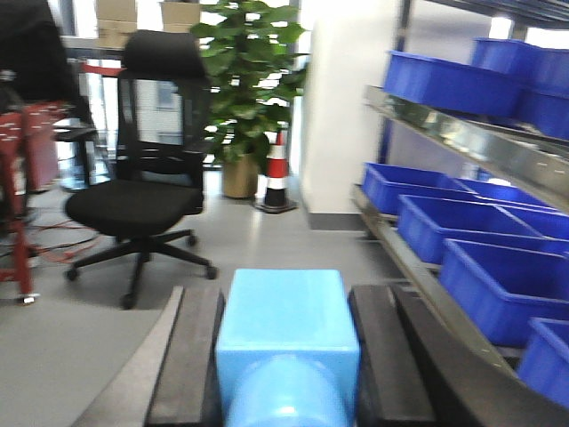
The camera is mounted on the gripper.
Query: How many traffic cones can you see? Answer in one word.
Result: One
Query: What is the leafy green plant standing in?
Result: A tan pot.
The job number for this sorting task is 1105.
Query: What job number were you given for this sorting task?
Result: The job number is 1105.
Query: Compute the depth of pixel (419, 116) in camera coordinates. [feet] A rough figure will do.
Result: 5
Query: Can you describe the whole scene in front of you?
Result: A light blue object is held between dark gripper fingers in the foreground, above a grey floor. Behind it are a black office chair, a potted plant and a traffic cone. Blue bins sit on metal shelving along the right side.
